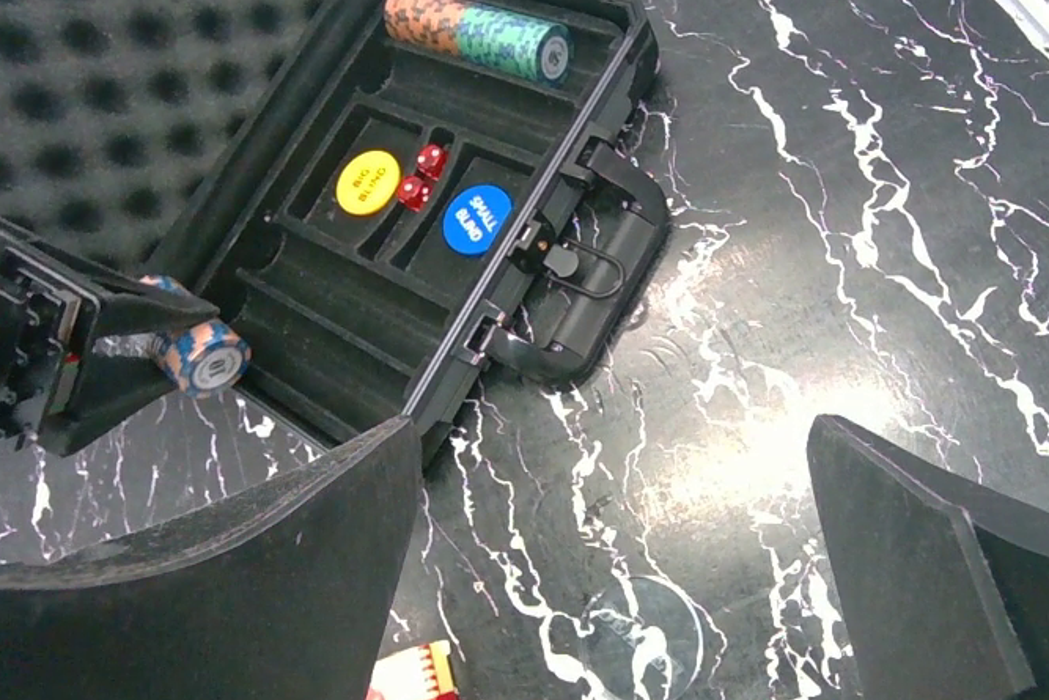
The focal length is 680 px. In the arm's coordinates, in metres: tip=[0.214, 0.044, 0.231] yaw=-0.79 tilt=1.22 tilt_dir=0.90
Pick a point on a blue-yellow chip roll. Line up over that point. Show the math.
Blue-yellow chip roll: at (200, 356)
Spot straight below the gripper: (744, 513)
Offset right in the image ≈ -0.269 m
Offset up in the image ≈ 0.081 m
Image right, in the arm's axes = (cos(yaw), sin(yaw)) = (cos(-0.79), sin(-0.79)) = (0.704, -0.710)
Image up, in the arm's axes = (-sin(yaw), cos(yaw)) = (0.710, 0.704)
Move = offset right × image right + offset up × image up = -0.269 × (0.704, -0.710) + 0.081 × (0.710, 0.704) = (-0.132, 0.248) m
New position = tip + move = (0.214, 0.044) + (-0.132, 0.248) = (0.082, 0.292) m
Distance to move = √((-0.132)² + 0.248²) = 0.281 m
Lined up before the move (within 0.02 m)? 0.281 ≥ 0.02, so no
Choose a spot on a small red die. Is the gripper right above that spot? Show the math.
Small red die: at (431, 156)
Spot straight below the gripper: (744, 513)
Offset right in the image ≈ -0.185 m
Offset up in the image ≈ 0.231 m
Image right, in the arm's axes = (cos(yaw), sin(yaw)) = (cos(-0.79), sin(-0.79)) = (0.704, -0.710)
Image up, in the arm's axes = (-sin(yaw), cos(yaw)) = (0.710, 0.704)
Move = offset right × image right + offset up × image up = -0.185 × (0.704, -0.710) + 0.231 × (0.710, 0.704) = (0.034, 0.294) m
New position = tip + move = (0.214, 0.044) + (0.034, 0.294) = (0.248, 0.338) m
Distance to move = √(0.034² + 0.294²) = 0.296 m
Lined up (within 0.02 m)? 0.296 ≥ 0.02, so no
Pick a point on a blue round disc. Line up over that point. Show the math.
Blue round disc: at (478, 211)
Spot straight below the gripper: (744, 513)
Offset right in the image ≈ -0.154 m
Offset up in the image ≈ 0.191 m
Image right, in the arm's axes = (cos(yaw), sin(yaw)) = (cos(-0.79), sin(-0.79)) = (0.704, -0.710)
Image up, in the arm's axes = (-sin(yaw), cos(yaw)) = (0.710, 0.704)
Move = offset right × image right + offset up × image up = -0.154 × (0.704, -0.710) + 0.191 × (0.710, 0.704) = (0.027, 0.244) m
New position = tip + move = (0.214, 0.044) + (0.027, 0.244) = (0.241, 0.288) m
Distance to move = √(0.027² + 0.244²) = 0.245 m
Lined up before the move (within 0.02 m)? 0.245 ≥ 0.02, so no
